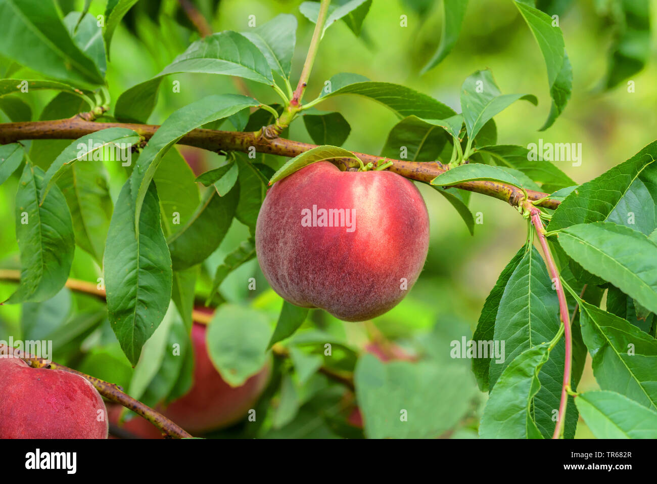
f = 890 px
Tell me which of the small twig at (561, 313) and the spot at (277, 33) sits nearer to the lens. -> the small twig at (561, 313)
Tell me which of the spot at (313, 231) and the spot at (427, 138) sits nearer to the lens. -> the spot at (313, 231)
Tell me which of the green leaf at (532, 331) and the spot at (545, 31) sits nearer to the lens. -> the green leaf at (532, 331)
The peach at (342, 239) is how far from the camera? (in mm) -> 389 mm
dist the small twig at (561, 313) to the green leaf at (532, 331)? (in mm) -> 16 mm
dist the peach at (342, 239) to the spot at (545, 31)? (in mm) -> 151 mm
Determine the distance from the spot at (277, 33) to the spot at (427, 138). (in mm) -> 93 mm
